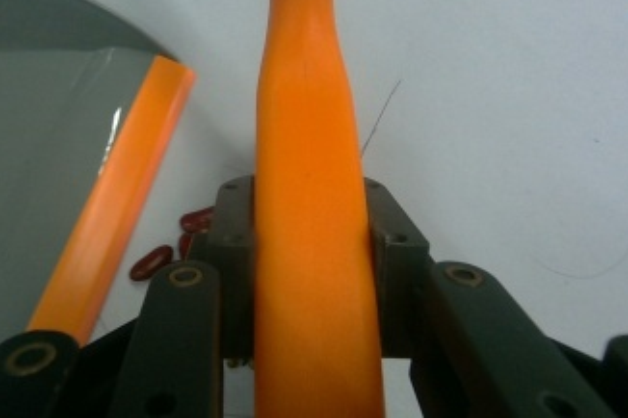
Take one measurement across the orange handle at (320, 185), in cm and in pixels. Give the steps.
Actual size: about 2.3 cm
Endpoints: (255, 185), (363, 185)
Size in pixels = 363 - 255 = 108 px
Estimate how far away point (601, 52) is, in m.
0.197
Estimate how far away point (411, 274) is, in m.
0.078
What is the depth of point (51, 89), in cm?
16.1
